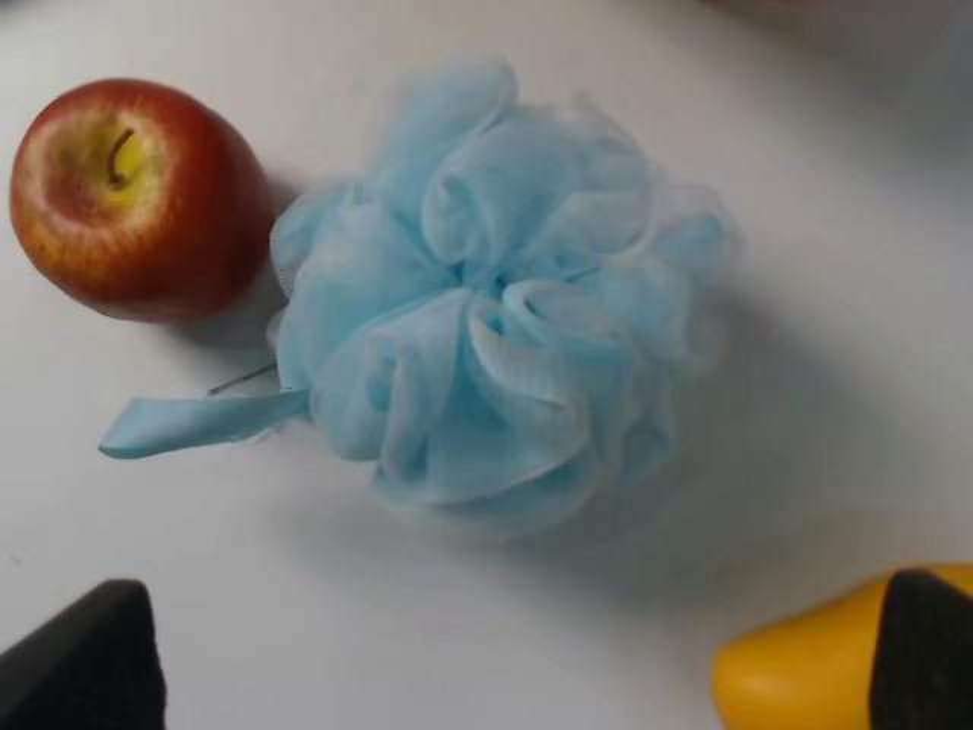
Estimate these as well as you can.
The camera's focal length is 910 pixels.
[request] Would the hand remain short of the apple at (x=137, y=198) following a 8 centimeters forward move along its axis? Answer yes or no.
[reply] Yes.
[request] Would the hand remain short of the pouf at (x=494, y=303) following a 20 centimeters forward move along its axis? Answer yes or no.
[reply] No.
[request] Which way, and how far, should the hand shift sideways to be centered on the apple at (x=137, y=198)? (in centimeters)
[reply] 10.8 centimeters to the left.
